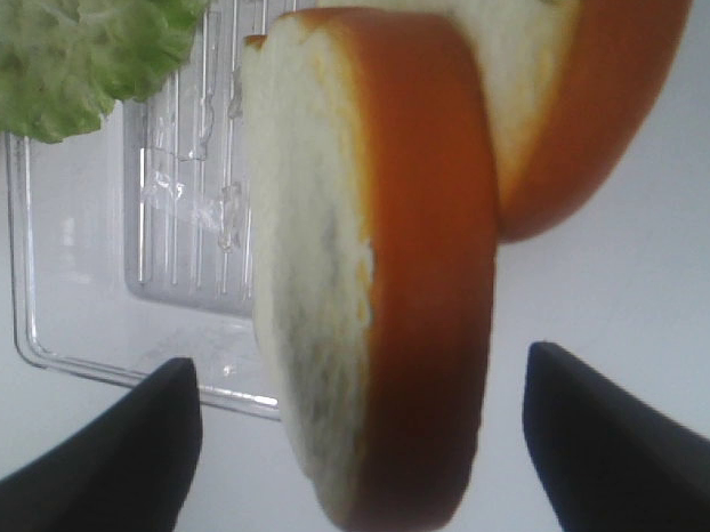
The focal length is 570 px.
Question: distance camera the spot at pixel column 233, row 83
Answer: roughly 20.8cm

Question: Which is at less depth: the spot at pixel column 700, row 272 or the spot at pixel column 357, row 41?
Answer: the spot at pixel column 357, row 41

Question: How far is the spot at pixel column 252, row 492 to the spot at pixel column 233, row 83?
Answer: roughly 17.3cm

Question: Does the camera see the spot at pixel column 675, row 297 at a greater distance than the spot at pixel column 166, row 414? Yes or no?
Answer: yes

